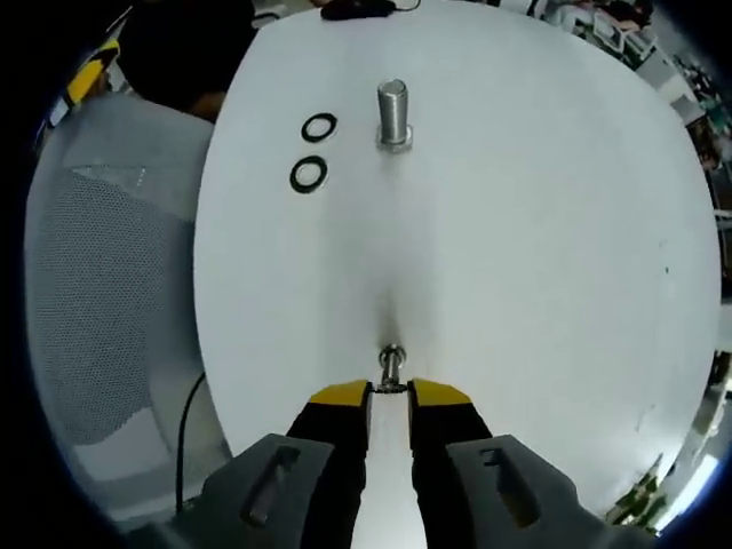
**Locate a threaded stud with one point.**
column 392, row 111

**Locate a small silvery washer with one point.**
column 391, row 364

